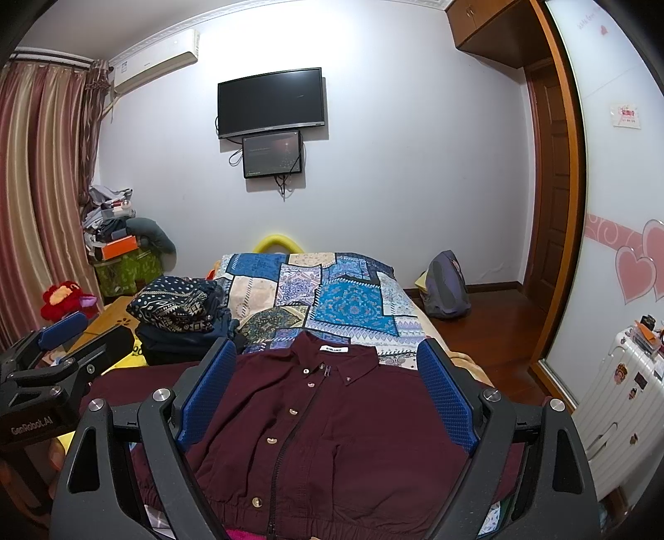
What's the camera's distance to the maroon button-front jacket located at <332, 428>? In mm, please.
333 mm
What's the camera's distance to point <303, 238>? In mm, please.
1697 mm
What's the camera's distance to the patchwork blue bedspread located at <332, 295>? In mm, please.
823 mm
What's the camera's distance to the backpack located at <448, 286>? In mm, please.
1539 mm
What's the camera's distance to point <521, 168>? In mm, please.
1463 mm
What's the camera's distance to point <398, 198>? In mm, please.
1595 mm
